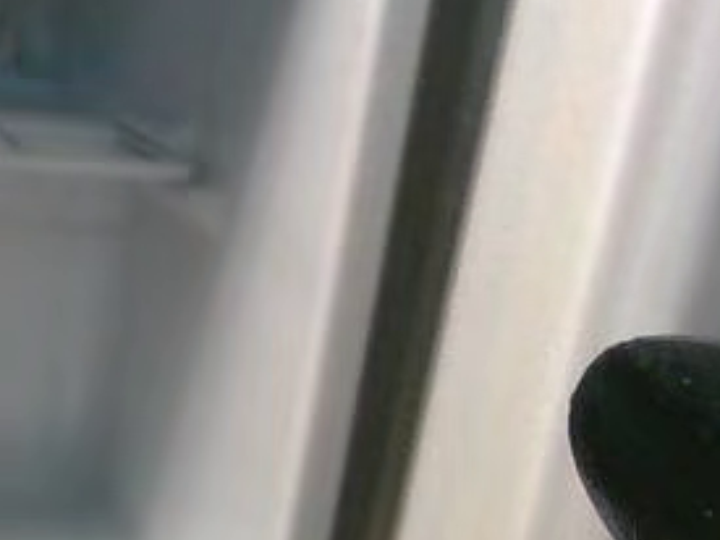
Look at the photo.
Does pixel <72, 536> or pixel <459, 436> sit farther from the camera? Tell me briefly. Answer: That would be pixel <72, 536>.
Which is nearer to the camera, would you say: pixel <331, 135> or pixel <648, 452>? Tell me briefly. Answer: The closer one is pixel <648, 452>.
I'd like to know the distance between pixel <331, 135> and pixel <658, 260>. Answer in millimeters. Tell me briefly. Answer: Roughly 131 millimeters.
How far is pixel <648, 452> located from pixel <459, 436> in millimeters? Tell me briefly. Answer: Somewhere around 153 millimeters.
